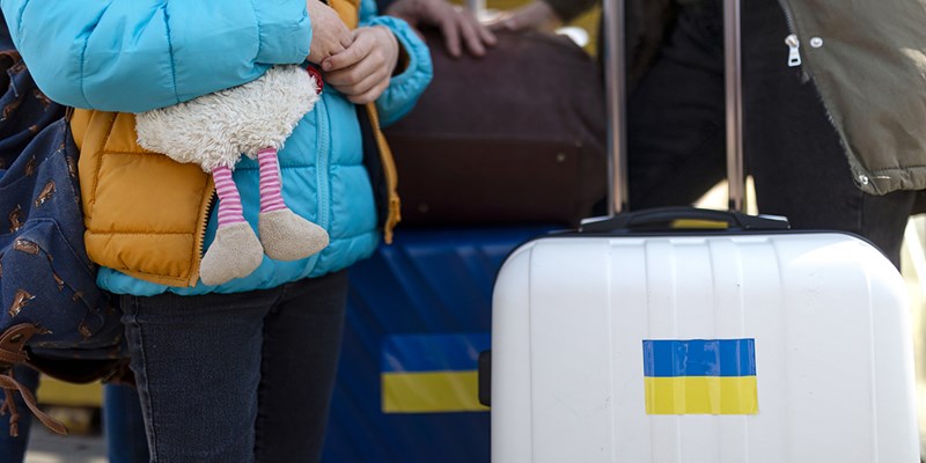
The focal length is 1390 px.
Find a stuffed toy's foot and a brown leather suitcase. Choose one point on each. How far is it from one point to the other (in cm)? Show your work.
Stuffed toy's foot: pixel (289, 235), depth ≈ 126.5 cm
Brown leather suitcase: pixel (504, 136), depth ≈ 177.7 cm
Gap across the image ≈ 24.4 cm
Depth gap = 177.7 - 126.5 = 51.2 cm
Distance = √(gap across the image² + depth gap²) = √(24.4² + 51.2²) = 56.7 cm
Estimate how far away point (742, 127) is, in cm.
167.7
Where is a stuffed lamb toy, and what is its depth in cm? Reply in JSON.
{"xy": [219, 157], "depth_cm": 124.3}
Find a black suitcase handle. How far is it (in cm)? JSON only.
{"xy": [685, 214], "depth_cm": 146.2}
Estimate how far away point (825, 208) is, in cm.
152.8
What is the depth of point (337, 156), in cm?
138.5
